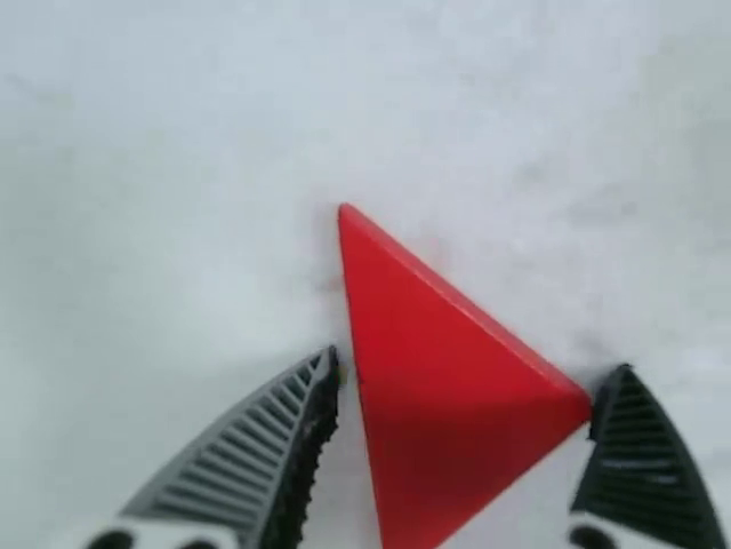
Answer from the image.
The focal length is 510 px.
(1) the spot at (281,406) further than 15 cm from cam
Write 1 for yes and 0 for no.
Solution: 0
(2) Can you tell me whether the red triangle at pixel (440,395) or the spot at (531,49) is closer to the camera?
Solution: spot at (531,49)
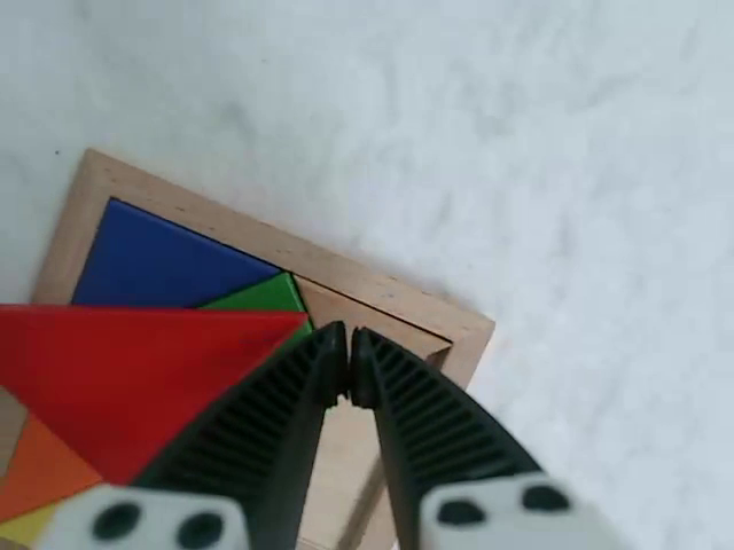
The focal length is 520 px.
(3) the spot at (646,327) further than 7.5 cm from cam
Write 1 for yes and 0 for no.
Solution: 1
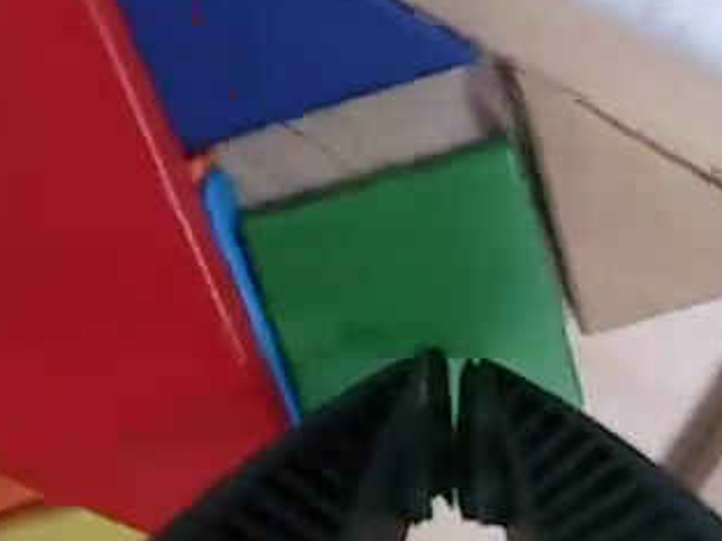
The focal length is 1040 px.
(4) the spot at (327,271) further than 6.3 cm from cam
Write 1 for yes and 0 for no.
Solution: 1
